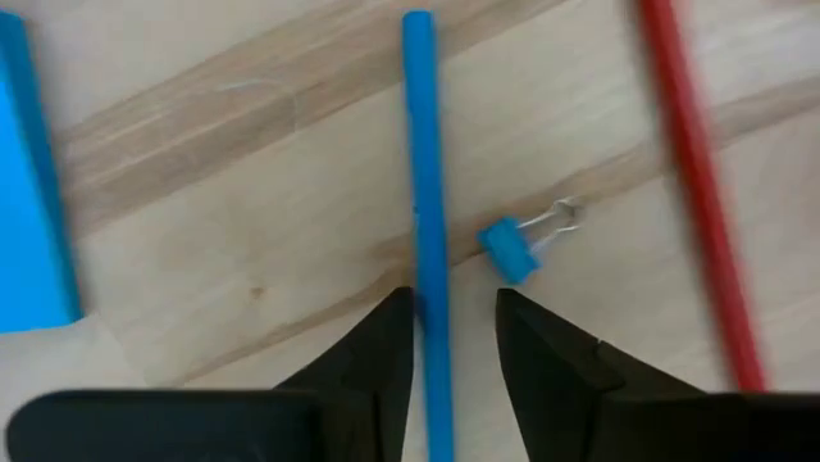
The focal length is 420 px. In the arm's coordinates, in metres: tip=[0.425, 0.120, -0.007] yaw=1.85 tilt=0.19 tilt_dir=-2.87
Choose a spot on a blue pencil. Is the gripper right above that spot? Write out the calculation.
Blue pencil: pixel (417, 25)
Where the gripper would land: (452, 303)
Error right in the picture ≈ -0.010 m
Error up in the picture ≈ 0.066 m
Picture right, in the arm's axes = (cos(yaw), sin(yaw)) = (cos(1.85), sin(1.85)) = (-0.276, 0.961)
Picture up, in the arm's axes = (-sin(yaw), cos(yaw)) = (-0.961, -0.276)
Move = error right · picture right + error up · picture up = -0.010 · (-0.276, 0.961) + 0.066 · (-0.961, -0.276) = (-0.061, -0.028) m
Goal = tip + move = (0.425, 0.120) + (-0.061, -0.028) = (0.364, 0.092) m
Distance to move = √((-0.061)² + (-0.028)²) = 0.067 m
Lined up (within 0.02 m)? 0.067 ≥ 0.02, so no
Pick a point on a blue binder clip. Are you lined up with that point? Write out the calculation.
Blue binder clip: pixel (505, 243)
Where the gripper would land: (452, 303)
Error right in the picture ≈ 0.011 m
Error up in the picture ≈ 0.018 m
Picture right, in the arm's axes = (cos(yaw), sin(yaw)) = (cos(1.85), sin(1.85)) = (-0.276, 0.961)
Picture up, in the arm's axes = (-sin(yaw), cos(yaw)) = (-0.961, -0.276)
Move = error right · picture right + error up · picture up = 0.011 · (-0.276, 0.961) + 0.018 · (-0.961, -0.276) = (-0.020, 0.006) m
Goal = tip + move = (0.425, 0.120) + (-0.020, 0.006) = (0.405, 0.126) m
Distance to move = √((-0.020)² + 0.006²) = 0.021 m
Lined up (within 0.02 m)? 0.021 ≥ 0.02, so no
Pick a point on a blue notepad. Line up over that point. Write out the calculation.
Blue notepad: pixel (39, 288)
Where the gripper would land: (452, 303)
Error right in the picture ≈ -0.103 m
Error up in the picture ≈ 0.006 m
Picture right, in the arm's axes = (cos(yaw), sin(yaw)) = (cos(1.85), sin(1.85)) = (-0.276, 0.961)
Picture up, in the arm's axes = (-sin(yaw), cos(yaw)) = (-0.961, -0.276)
Move = error right · picture right + error up · picture up = -0.103 · (-0.276, 0.961) + 0.006 · (-0.961, -0.276) = (0.023, -0.101) m
Goal = tip + move = (0.425, 0.120) + (0.023, -0.101) = (0.448, 0.019) m
Distance to move = √(0.023² + (-0.101)²) = 0.104 m
Lined up before the move (within 0.02 m)? 0.104 ≥ 0.02, so no
